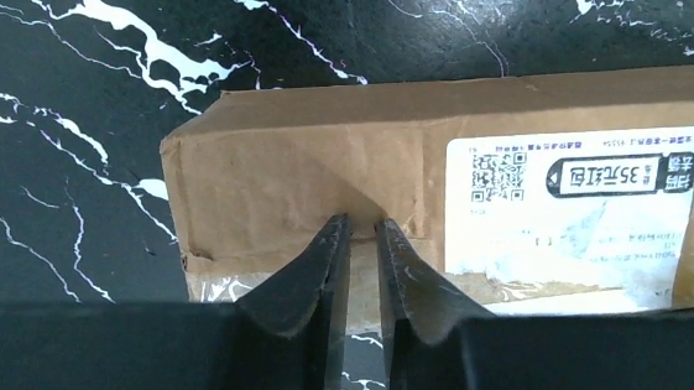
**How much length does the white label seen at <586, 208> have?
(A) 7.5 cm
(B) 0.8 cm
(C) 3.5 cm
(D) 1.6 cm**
A

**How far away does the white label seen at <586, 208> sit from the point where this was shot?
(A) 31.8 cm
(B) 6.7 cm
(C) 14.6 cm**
C

